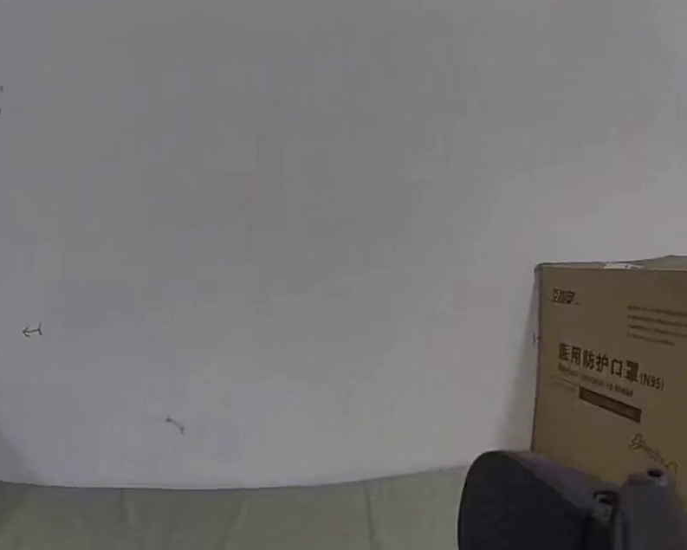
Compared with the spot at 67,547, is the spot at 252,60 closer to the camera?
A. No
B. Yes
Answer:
A
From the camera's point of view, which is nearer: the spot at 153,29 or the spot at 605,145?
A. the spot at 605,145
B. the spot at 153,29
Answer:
B
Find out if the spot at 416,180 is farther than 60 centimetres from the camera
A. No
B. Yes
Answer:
B
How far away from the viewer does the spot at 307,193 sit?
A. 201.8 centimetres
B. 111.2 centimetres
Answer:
B
